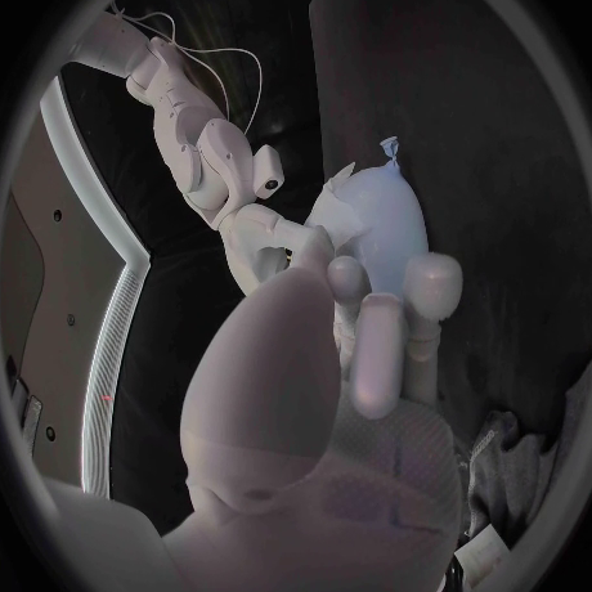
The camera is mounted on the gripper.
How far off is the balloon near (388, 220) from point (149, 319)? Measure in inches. 58.4 in.
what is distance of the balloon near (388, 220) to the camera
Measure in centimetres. 12.7 cm.
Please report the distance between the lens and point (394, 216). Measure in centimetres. 12.5 cm.
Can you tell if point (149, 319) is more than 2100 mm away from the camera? No.
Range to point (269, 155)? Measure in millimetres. 191 mm.
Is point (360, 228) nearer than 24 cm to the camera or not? Yes.
